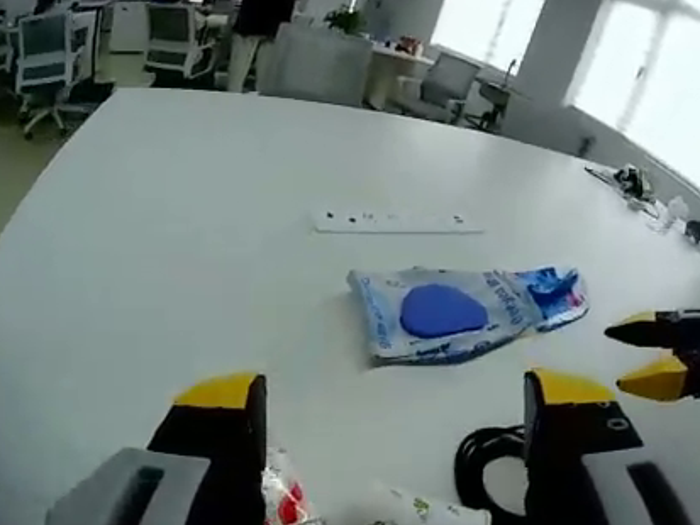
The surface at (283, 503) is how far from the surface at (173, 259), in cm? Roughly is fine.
Approx. 29 centimeters

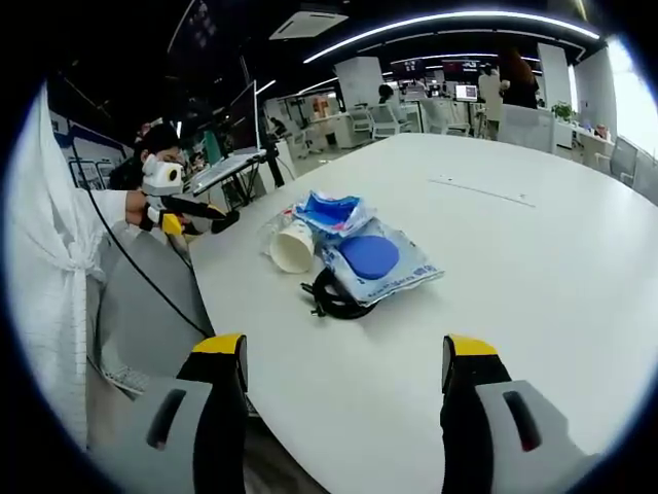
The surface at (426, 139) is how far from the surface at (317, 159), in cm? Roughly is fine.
Approx. 348 centimeters

